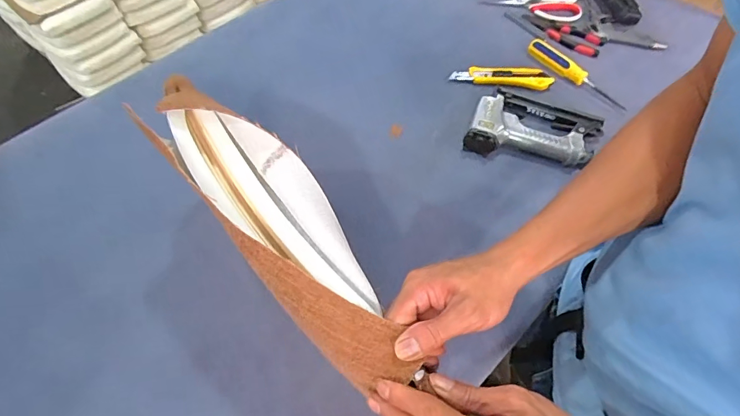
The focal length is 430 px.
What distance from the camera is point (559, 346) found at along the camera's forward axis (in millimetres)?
479

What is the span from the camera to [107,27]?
4.448 feet

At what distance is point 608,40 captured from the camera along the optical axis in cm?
79.6

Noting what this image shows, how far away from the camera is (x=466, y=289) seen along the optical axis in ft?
1.096

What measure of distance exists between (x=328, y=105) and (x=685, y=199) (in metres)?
0.530

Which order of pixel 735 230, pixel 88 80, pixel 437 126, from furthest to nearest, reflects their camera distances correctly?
pixel 88 80
pixel 437 126
pixel 735 230

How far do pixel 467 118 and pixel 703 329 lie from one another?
0.502 metres

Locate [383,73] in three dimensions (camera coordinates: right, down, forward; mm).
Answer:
(23, -242, 775)

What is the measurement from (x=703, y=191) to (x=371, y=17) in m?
0.700

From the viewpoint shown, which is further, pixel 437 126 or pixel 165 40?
pixel 165 40

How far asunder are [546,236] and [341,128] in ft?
1.372

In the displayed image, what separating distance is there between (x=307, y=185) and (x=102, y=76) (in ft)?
4.544

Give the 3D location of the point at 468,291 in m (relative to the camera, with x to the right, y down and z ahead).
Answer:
(0.076, 0.065, 0.333)

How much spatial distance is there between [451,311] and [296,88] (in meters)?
0.523

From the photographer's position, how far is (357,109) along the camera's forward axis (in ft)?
2.369

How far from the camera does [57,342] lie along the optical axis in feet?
1.725

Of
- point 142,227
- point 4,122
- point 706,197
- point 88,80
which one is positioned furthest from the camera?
point 4,122

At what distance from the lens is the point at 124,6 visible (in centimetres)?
135.1

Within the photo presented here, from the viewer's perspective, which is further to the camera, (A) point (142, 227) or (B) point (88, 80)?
(B) point (88, 80)

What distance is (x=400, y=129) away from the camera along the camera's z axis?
0.707 m

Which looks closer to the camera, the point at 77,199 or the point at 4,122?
the point at 77,199

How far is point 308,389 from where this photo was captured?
0.504 meters

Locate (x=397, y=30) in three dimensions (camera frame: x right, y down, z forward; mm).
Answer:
(54, -340, 830)
